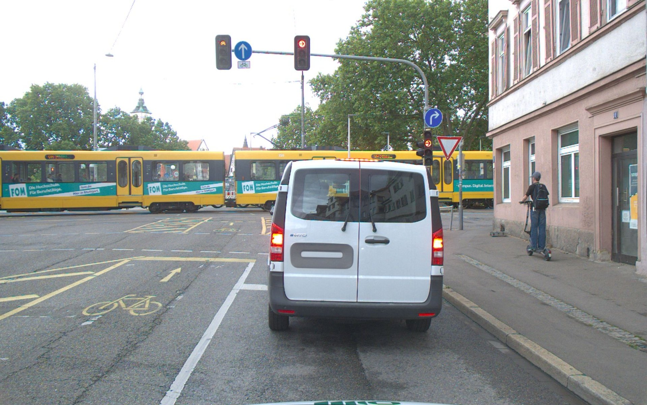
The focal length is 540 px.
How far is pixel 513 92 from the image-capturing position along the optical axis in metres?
17.0

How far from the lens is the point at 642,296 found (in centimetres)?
805

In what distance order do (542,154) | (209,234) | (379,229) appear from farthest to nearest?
(209,234)
(542,154)
(379,229)

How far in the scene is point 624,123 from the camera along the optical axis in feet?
34.5

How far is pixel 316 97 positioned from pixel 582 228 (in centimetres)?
3432

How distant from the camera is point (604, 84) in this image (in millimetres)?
11071

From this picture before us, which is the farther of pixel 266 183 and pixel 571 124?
pixel 266 183

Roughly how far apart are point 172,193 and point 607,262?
24698 mm

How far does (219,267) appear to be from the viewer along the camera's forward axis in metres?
10.9

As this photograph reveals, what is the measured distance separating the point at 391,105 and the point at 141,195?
1995cm

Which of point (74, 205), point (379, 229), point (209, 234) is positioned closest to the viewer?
point (379, 229)

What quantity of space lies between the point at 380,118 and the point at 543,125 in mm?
27912

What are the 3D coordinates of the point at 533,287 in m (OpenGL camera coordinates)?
(3.37, -1.38, -8.95)

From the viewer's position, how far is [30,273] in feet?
32.1

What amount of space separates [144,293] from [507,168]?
14.2 meters

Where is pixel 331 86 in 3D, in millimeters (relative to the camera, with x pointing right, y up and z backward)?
(236, 8864, -45011)

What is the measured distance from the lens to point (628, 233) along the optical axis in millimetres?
11501

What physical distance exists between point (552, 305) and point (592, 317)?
600 millimetres

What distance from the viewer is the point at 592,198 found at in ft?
39.0

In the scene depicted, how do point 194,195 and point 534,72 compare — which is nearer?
point 534,72

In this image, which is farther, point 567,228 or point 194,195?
point 194,195

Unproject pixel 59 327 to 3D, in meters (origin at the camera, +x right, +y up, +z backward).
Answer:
(-3.03, -1.38, -6.12)

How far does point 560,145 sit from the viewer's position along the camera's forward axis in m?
14.1
